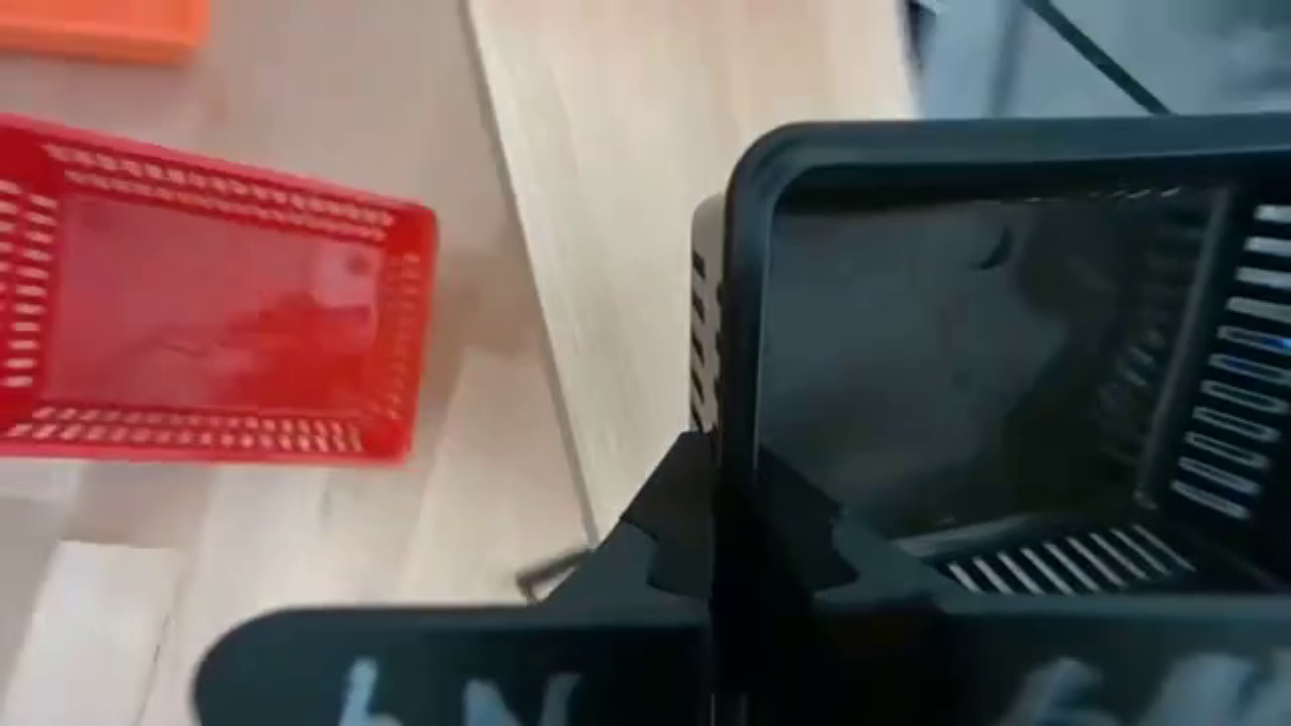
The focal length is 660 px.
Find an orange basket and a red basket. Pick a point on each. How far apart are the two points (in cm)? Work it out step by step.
Orange basket: pixel (150, 31), depth ≈ 26.0 cm
Red basket: pixel (216, 283), depth ≈ 28.2 cm
Gap across the image ≈ 9.9 cm
Depth gap = 28.2 − 26.0 = 2.2 cm
Straight-line distance = √(gap across the image² + depth gap²) = √(9.9² + 2.2²) = 10.1 cm
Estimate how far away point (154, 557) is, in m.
0.278
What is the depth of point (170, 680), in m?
0.284
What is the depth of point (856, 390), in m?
0.142
